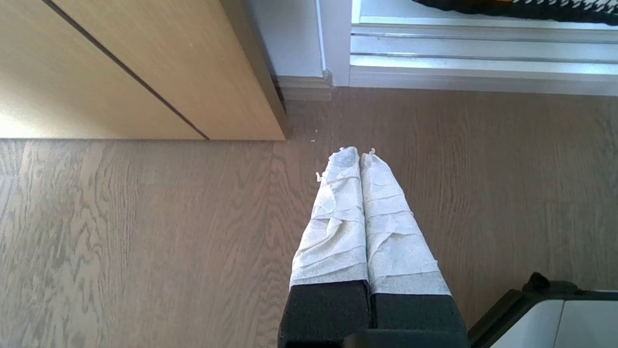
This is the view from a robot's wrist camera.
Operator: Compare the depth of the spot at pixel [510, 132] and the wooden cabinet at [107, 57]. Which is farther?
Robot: The spot at pixel [510, 132].
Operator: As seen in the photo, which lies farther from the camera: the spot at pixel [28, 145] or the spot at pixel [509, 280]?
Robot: The spot at pixel [28, 145].
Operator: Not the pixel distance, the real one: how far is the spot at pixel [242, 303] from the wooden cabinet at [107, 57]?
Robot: 0.458m.
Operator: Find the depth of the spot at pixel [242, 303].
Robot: 0.662m.
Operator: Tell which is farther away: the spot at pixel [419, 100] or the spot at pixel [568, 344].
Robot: The spot at pixel [419, 100].
